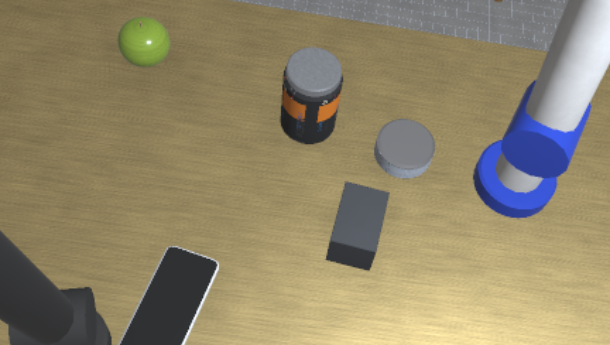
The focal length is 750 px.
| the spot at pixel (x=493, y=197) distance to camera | 1026 mm |
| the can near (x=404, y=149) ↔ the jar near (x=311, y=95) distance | 164 mm |
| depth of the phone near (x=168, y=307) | 943 mm |
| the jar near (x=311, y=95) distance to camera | 981 mm |
